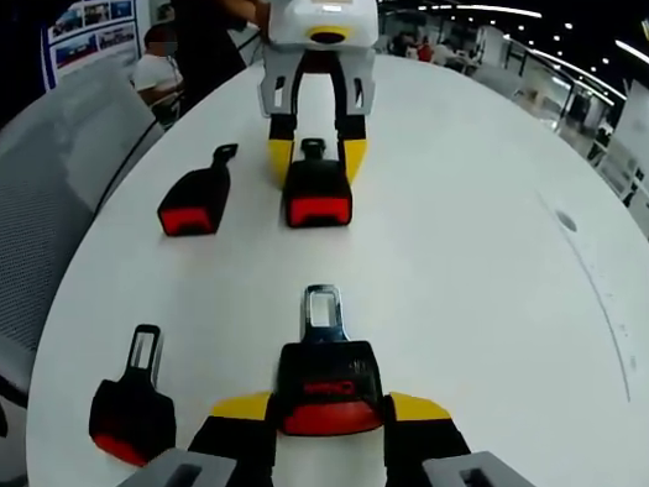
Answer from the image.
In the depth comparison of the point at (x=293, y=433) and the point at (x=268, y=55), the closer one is the point at (x=293, y=433).
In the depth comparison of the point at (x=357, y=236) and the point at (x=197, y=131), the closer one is the point at (x=357, y=236).
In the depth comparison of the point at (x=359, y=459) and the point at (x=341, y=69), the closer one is the point at (x=359, y=459).
